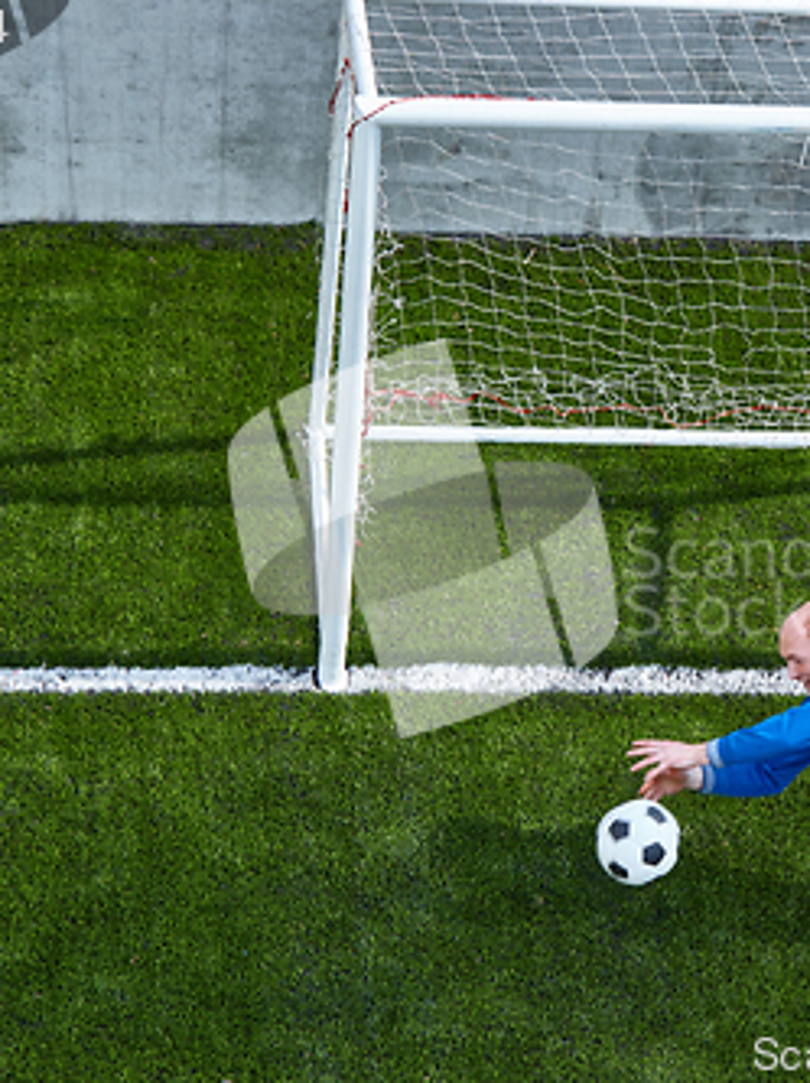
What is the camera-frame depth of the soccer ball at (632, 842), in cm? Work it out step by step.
Edges: (637, 799), (637, 886)
Real span across the view ≈ 26.9 cm
Span in pixels = 886 - 799 = 87 px
Focal length ≈ 2580 px
Distance = focal length × real span / span in pixels = 2580 × 26.9 / 87 = 797.7 cm
